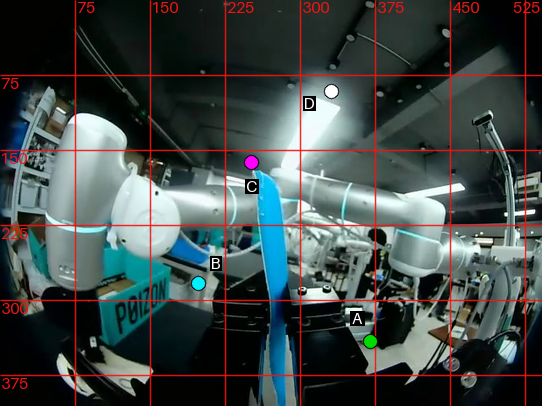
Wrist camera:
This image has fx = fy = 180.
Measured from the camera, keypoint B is 1.19 m away.
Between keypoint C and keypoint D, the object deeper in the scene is keypoint C.
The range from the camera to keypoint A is 1.42 m.
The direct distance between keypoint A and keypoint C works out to 4.39 m.
